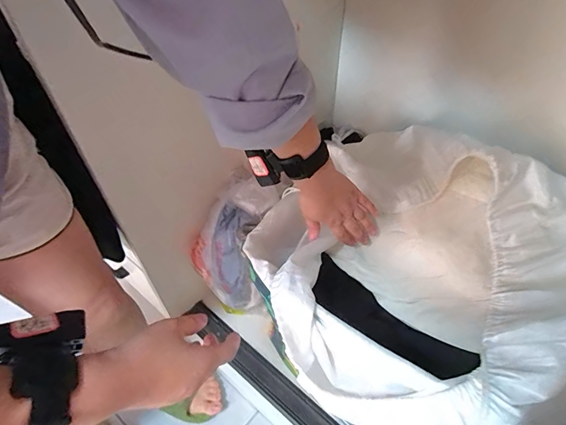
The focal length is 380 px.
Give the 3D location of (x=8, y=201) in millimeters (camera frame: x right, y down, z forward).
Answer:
(-293, -11, 444)

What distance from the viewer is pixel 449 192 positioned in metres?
0.586

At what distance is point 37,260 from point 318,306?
35.2 cm

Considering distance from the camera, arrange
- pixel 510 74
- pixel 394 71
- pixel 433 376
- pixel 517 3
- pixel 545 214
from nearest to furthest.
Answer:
pixel 433 376 < pixel 545 214 < pixel 517 3 < pixel 510 74 < pixel 394 71

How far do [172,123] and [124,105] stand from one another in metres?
0.085

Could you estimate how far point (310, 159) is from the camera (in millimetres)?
438

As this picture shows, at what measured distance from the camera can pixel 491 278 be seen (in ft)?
1.753

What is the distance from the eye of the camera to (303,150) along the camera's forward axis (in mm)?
433

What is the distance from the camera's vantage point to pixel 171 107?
77.5cm

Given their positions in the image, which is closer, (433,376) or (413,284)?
(433,376)

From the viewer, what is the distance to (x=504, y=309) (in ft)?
1.657

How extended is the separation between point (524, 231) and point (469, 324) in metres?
0.164

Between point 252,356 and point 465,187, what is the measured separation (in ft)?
1.987

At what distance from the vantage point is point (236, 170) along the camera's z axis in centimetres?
81.1

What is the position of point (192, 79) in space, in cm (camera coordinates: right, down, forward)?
(-7.2, -10.7, 32.3)

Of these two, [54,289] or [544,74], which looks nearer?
[54,289]

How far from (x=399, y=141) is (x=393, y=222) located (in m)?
0.193

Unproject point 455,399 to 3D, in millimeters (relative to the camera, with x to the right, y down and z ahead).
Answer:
(200, 216, 409)

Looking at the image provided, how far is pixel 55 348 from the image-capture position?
30.1 centimetres

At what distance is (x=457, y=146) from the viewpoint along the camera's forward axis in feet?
1.798

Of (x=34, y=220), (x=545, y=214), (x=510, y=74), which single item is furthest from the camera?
(x=510, y=74)

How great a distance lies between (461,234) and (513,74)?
372 mm
